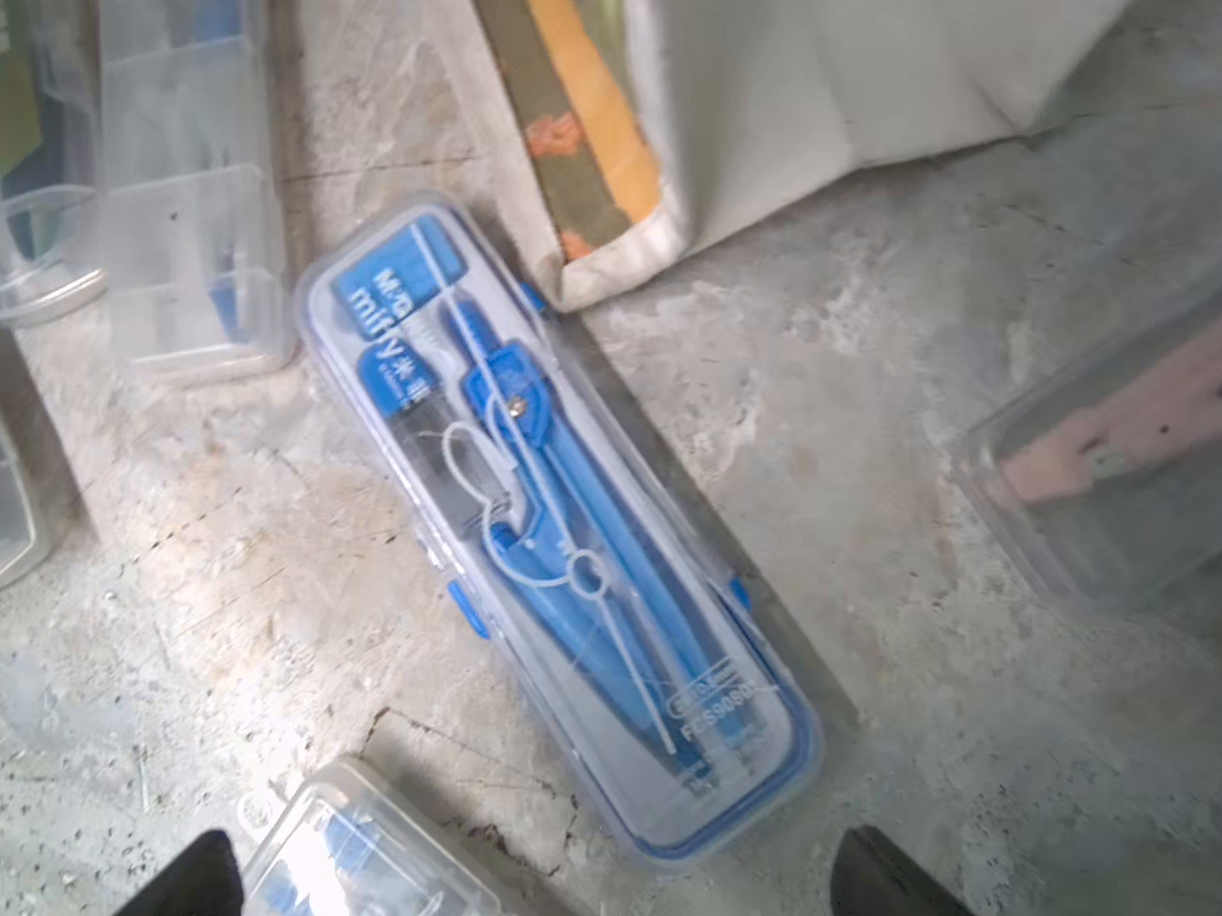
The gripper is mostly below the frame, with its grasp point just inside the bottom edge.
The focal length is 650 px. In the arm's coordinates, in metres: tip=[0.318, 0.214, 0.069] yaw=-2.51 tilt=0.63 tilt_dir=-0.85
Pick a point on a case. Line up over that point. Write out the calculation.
Case: pixel (584, 576)
Where the gripper would land: (541, 764)
Gap right in the picture ≈ 0.010 m
Gap up in the picture ≈ 0.043 m
Picture right, in the arm's axes = (cos(yaw), sin(yaw)) = (cos(-2.51), sin(-2.51)) = (-0.807, -0.590)
Picture up, in the arm's axes = (-sin(yaw), cos(yaw)) = (0.590, -0.807)
Move = gap right × picture right + gap up × picture up = 0.010 × (-0.807, -0.590) + 0.043 × (0.590, -0.807) = (0.017, -0.041) m
Goal = tip + move = (0.318, 0.214) + (0.017, -0.041) = (0.335, 0.173) m
Distance to move = √(0.017² + (-0.041)²) = 0.044 m
Lined up before the move (within 0.02 m)? 0.044 ≥ 0.02, so no
